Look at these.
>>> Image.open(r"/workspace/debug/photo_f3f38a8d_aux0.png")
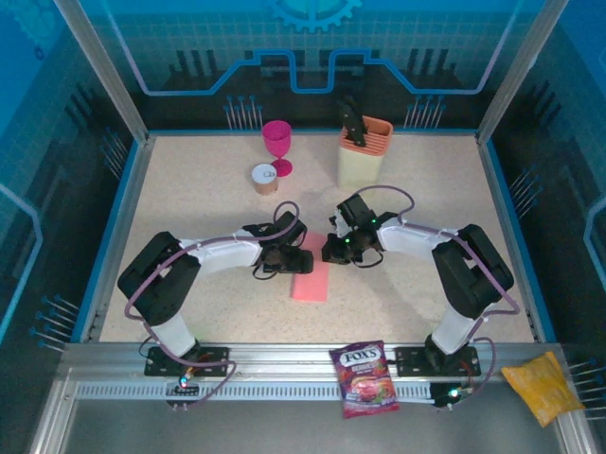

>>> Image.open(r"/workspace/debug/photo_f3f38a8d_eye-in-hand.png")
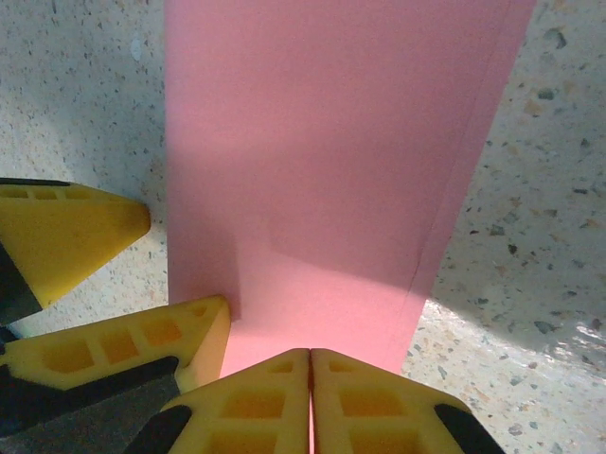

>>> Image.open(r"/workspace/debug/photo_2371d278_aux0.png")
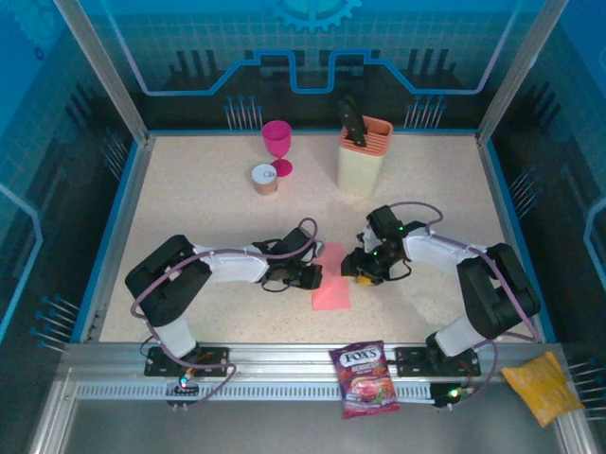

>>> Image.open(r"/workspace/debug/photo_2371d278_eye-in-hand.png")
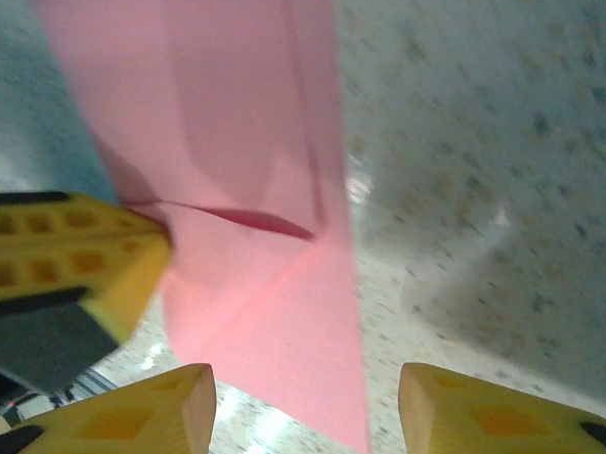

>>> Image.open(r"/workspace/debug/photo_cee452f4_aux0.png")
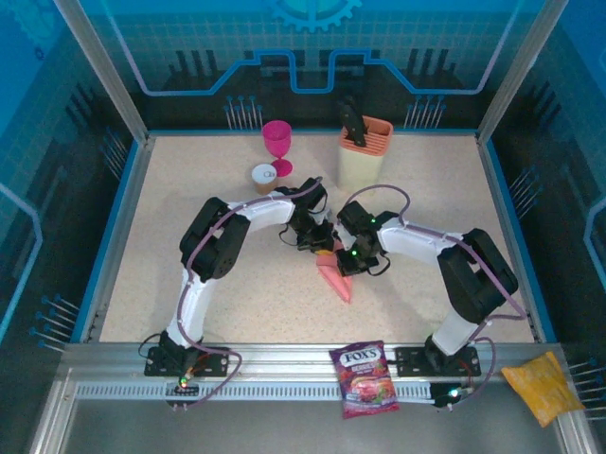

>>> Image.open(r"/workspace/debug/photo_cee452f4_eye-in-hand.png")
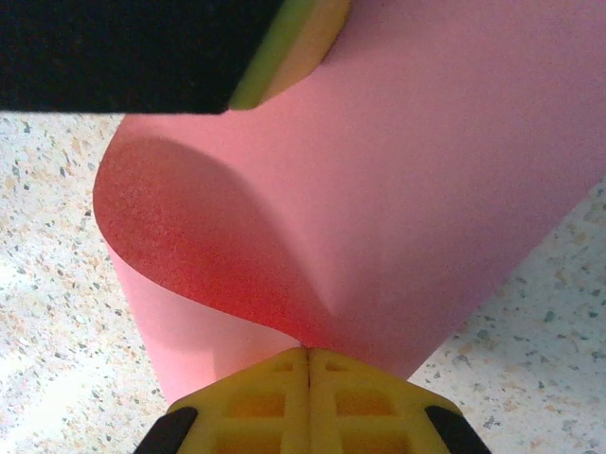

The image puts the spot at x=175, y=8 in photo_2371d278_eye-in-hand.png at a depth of 4.0 in.
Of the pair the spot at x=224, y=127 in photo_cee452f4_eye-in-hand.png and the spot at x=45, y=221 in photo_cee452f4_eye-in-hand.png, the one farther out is the spot at x=45, y=221 in photo_cee452f4_eye-in-hand.png.
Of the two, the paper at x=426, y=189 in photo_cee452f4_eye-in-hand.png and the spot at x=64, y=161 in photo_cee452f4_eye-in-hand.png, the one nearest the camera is the paper at x=426, y=189 in photo_cee452f4_eye-in-hand.png.
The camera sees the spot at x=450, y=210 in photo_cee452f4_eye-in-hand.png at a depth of 3.3 in.
